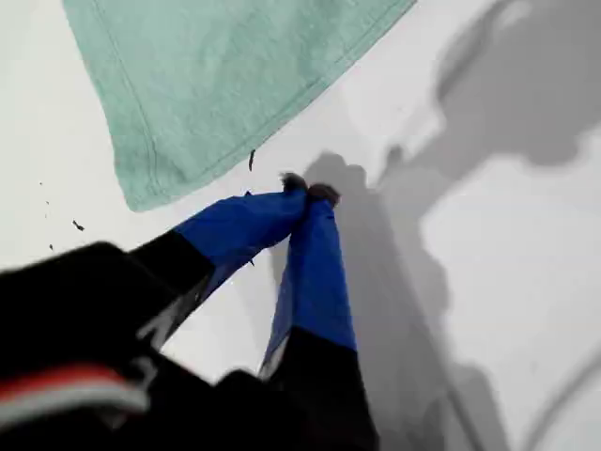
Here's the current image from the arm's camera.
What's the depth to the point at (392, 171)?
17.4 cm

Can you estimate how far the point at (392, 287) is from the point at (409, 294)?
0.7 cm

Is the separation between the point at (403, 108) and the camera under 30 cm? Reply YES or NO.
YES

